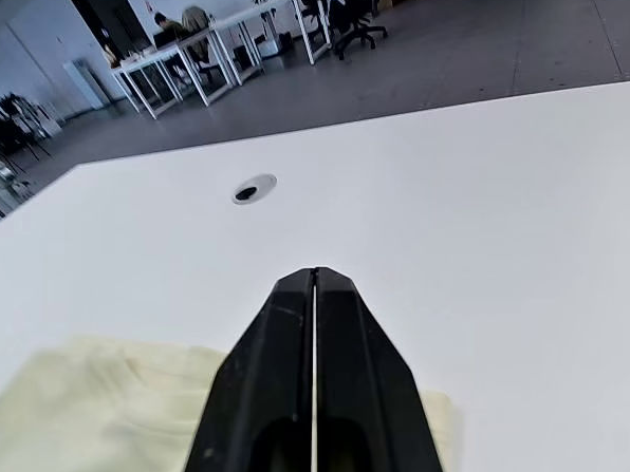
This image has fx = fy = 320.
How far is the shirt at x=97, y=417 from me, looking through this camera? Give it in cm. 20.1
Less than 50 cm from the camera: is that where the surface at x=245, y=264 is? yes
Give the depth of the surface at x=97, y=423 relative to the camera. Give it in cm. 19.7
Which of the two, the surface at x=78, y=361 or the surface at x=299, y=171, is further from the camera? surface at x=299, y=171
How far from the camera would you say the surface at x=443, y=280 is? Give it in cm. 20.4
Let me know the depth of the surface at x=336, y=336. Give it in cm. 6.5
